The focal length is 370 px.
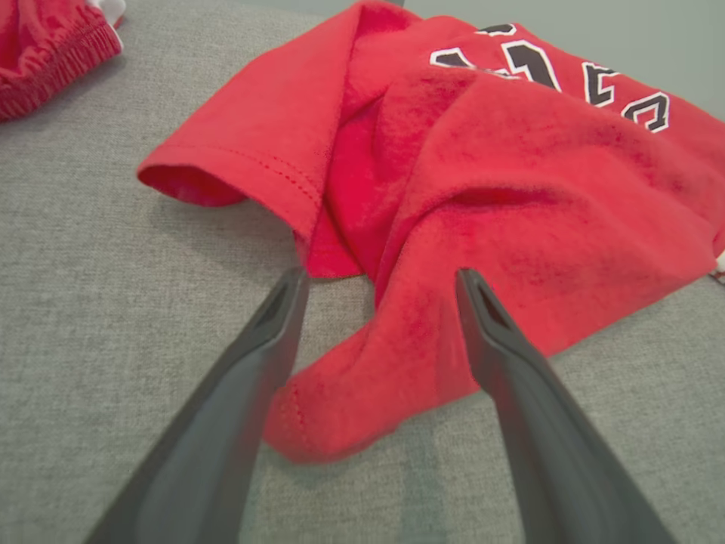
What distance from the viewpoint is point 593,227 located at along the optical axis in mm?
134

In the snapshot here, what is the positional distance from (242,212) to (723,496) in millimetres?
233

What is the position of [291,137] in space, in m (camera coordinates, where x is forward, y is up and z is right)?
(0.127, 0.047, -0.024)

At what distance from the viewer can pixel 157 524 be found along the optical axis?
2.06 inches

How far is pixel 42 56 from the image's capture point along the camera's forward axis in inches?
5.77

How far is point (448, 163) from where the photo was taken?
0.430ft

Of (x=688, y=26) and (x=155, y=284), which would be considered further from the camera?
(x=688, y=26)

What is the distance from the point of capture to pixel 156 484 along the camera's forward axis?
2.18 inches

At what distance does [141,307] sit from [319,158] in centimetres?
8.0

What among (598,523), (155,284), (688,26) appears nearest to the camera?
(598,523)

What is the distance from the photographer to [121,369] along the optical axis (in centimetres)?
11.7

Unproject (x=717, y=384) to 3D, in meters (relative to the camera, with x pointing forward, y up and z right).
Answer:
(0.168, -0.054, 0.170)

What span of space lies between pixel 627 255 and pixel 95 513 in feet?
0.621

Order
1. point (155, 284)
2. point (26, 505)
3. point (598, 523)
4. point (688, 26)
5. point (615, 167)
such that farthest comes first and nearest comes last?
1. point (688, 26)
2. point (615, 167)
3. point (155, 284)
4. point (26, 505)
5. point (598, 523)

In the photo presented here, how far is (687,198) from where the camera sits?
187 millimetres

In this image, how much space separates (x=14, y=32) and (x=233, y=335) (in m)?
0.166

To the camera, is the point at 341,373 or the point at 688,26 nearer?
the point at 341,373

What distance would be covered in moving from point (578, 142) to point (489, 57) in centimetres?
6.1

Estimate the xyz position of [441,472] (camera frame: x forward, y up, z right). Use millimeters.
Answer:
(124, -67, 26)

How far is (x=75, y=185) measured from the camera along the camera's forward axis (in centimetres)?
14.6

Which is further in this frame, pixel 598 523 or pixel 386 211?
pixel 386 211

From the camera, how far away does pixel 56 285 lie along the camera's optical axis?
125 millimetres

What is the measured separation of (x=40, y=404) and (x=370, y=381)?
0.097 m
